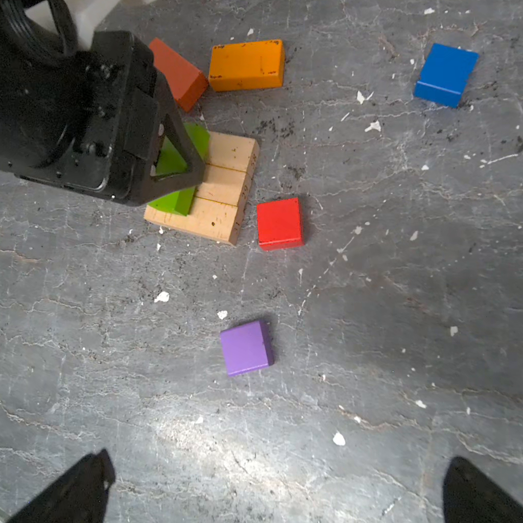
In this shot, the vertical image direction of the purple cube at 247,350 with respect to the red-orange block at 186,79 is down.
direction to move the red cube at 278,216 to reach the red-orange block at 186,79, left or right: left
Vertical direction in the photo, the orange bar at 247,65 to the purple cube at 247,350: down.
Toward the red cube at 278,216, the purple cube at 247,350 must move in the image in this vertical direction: up.
